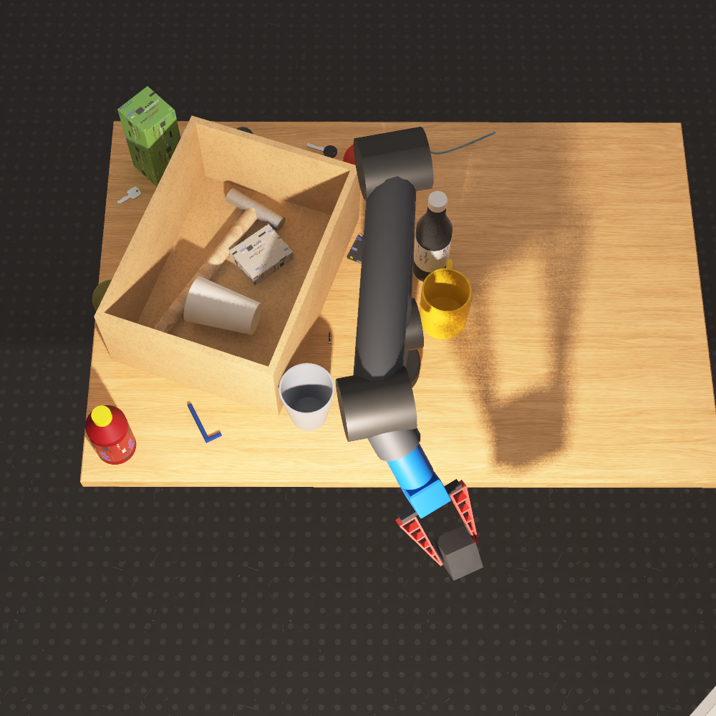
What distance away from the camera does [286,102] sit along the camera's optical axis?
326.6cm

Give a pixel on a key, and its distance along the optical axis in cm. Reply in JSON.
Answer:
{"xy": [131, 195], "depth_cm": 229.4}

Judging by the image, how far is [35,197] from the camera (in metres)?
3.15

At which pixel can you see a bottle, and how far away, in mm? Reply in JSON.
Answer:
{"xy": [432, 238], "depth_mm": 2092}

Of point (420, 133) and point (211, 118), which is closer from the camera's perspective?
point (420, 133)

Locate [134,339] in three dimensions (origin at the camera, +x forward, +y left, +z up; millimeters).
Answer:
(2039, 354, 29)

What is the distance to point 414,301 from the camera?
1995 mm

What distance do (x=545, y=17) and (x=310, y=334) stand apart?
62.42 inches

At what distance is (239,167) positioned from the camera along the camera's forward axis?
7.349 feet

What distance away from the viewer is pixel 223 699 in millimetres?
2658

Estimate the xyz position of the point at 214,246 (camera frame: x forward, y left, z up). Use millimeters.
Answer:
(2253, 252, 195)

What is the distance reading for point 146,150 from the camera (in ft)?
7.21

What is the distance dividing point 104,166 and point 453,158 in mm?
1177

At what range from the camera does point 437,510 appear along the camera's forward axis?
9.274 feet

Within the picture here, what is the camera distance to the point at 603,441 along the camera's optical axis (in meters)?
2.11

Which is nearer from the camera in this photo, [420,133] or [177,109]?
[420,133]

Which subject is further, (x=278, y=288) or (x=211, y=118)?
(x=211, y=118)

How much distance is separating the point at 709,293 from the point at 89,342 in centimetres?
146.4

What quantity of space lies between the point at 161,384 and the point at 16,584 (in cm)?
85.3
